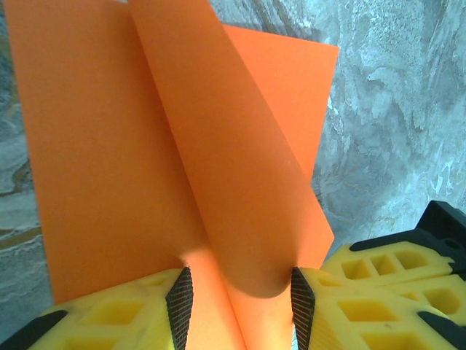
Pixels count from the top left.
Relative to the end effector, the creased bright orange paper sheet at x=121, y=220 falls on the left.
